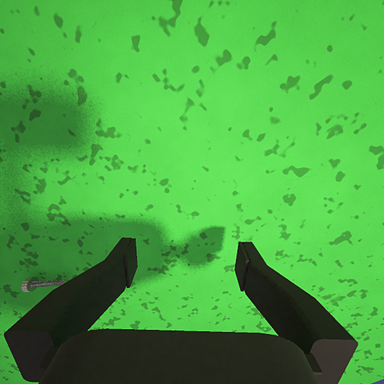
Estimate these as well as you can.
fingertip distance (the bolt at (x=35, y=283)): 5.7 in
